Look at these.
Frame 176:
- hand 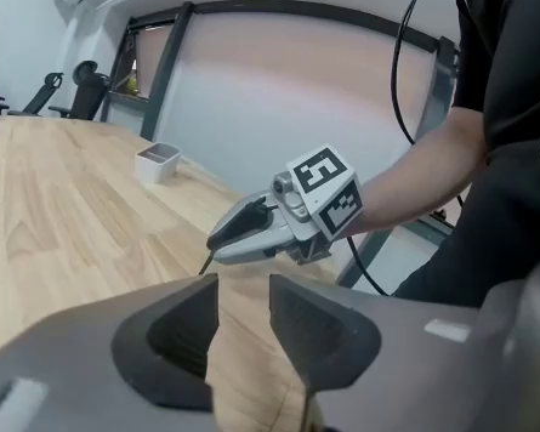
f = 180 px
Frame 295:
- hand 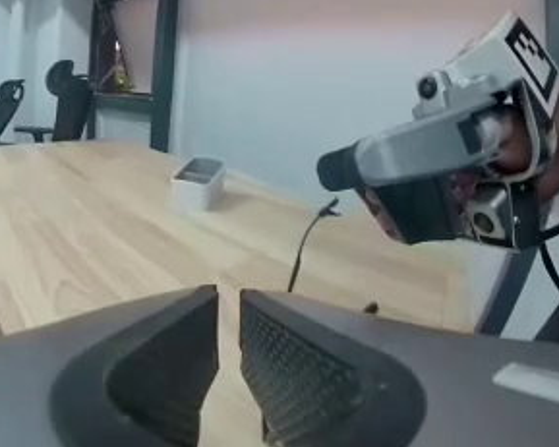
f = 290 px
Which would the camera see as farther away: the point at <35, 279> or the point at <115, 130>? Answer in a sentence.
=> Depth comparison of the point at <35, 279> and the point at <115, 130>: the farther is the point at <115, 130>.
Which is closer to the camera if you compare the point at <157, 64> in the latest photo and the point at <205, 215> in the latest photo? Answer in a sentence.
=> Looking at the point at <157, 64> in the latest photo and the point at <205, 215> in the latest photo, what sits nearer the lens is the point at <205, 215> in the latest photo.
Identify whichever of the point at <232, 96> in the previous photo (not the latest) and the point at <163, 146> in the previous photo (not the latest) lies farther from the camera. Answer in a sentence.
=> For the point at <232, 96> in the previous photo (not the latest) versus the point at <163, 146> in the previous photo (not the latest), the deeper object is the point at <232, 96> in the previous photo (not the latest).
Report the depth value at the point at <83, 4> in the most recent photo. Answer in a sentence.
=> Looking through the camera, the point at <83, 4> in the most recent photo is about 57.0 in away.
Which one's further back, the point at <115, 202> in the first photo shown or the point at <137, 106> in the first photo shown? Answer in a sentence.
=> Out of the point at <115, 202> in the first photo shown and the point at <137, 106> in the first photo shown, the one further from the camera is the point at <137, 106> in the first photo shown.
